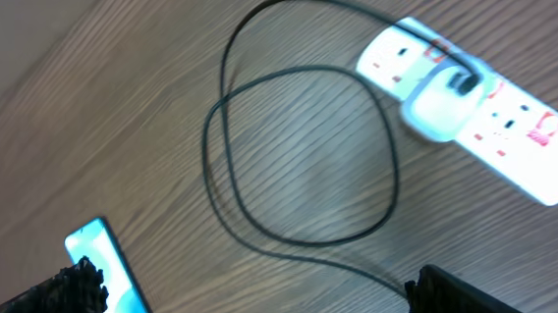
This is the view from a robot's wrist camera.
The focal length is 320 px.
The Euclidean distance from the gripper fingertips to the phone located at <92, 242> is 393 mm.
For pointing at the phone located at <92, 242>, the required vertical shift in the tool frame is down.
